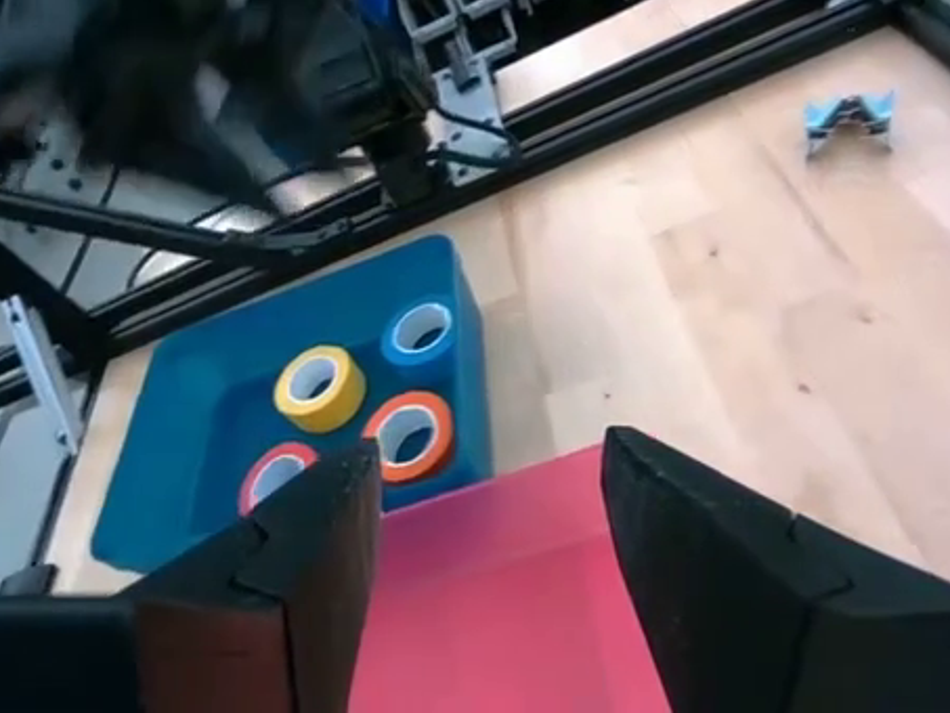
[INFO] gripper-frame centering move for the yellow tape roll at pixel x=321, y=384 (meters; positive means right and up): (-0.085, -0.148)
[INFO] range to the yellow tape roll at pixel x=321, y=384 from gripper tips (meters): 0.392
